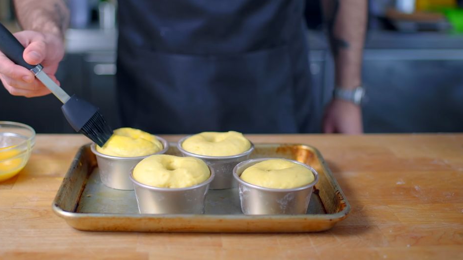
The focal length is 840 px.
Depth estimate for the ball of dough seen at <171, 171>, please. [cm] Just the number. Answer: 94
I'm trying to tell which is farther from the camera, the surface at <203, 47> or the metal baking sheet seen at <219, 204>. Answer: surface at <203, 47>
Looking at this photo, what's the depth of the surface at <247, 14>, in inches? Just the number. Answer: 51
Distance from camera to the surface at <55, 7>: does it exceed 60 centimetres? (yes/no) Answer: Yes.
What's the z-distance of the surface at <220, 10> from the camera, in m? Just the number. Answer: 1.27
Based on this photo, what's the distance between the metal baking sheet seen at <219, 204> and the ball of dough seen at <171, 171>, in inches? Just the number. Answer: 3
